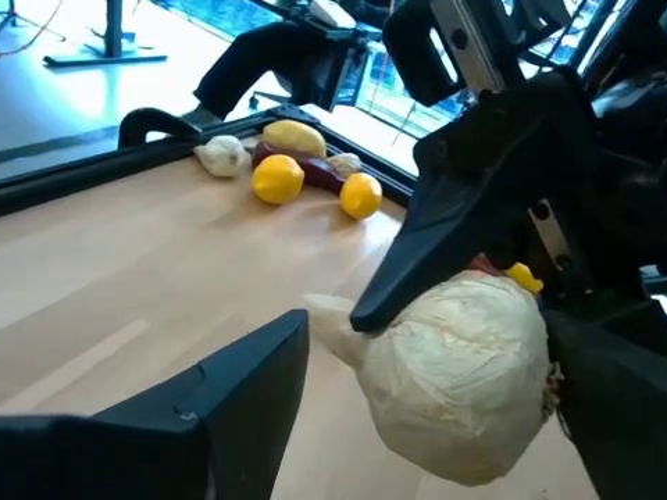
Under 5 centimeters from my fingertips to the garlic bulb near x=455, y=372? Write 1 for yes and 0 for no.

1

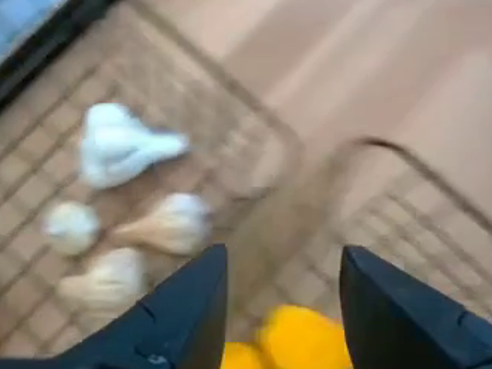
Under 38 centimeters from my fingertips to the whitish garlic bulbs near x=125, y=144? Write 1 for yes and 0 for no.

1

